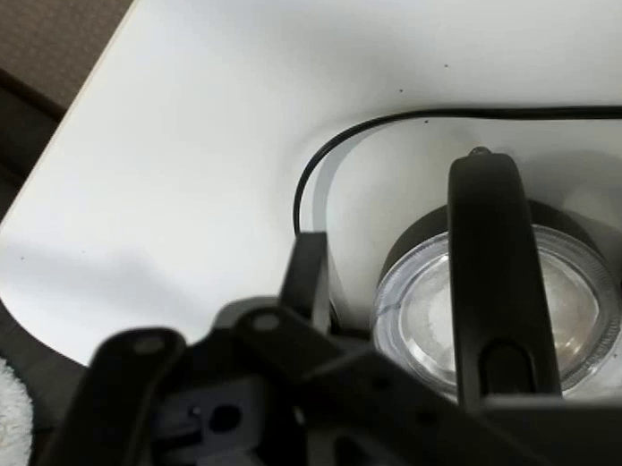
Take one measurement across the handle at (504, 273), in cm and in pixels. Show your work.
Real span ≈ 3.5 cm
Opposite edges: (450, 281), (540, 269)
Span in the image = √((540 − 450)² + (281 − 269)²) = 91 px
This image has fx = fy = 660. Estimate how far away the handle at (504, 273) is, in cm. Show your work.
Distance = focal length × real span / span in the image = 660 × 3.5 / 91 = 25.4 cm
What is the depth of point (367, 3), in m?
0.344
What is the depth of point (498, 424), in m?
0.091
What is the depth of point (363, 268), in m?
0.440
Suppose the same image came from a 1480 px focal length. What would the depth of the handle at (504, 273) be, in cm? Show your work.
Distance = focal length × real span / span in the image = 1480 × 3.5 / 91 = 56.9 cm
